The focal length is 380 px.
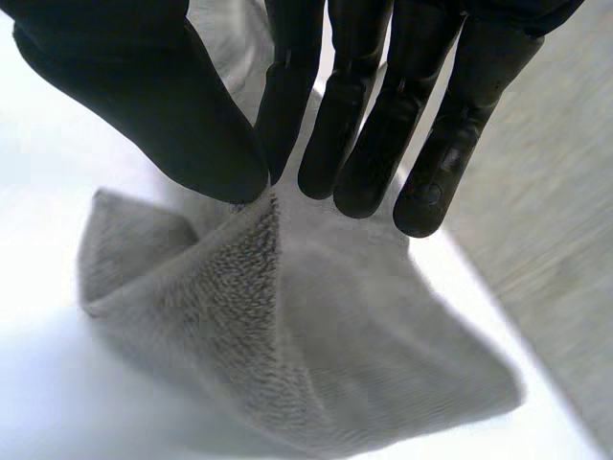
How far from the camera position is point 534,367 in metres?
0.526

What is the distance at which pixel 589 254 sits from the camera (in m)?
0.527

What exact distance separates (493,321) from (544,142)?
30.0 centimetres

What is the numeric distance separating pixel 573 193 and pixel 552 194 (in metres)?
0.027

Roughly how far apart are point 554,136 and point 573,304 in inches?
10.27

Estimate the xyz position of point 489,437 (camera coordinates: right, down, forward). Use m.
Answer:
(0.168, 0.189, 0.336)

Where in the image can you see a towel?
(288, 335)

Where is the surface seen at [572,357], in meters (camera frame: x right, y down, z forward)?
(0.373, 0.181, 0.517)

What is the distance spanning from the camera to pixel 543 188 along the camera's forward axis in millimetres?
587

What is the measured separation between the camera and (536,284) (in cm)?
56.7

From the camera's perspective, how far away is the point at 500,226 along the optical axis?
62.5cm

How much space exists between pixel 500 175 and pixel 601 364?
12.29 inches

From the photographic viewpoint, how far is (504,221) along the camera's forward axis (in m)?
0.621

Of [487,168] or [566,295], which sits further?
[487,168]

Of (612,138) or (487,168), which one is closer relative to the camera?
(612,138)

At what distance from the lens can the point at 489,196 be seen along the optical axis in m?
0.647

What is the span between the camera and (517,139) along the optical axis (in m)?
0.632
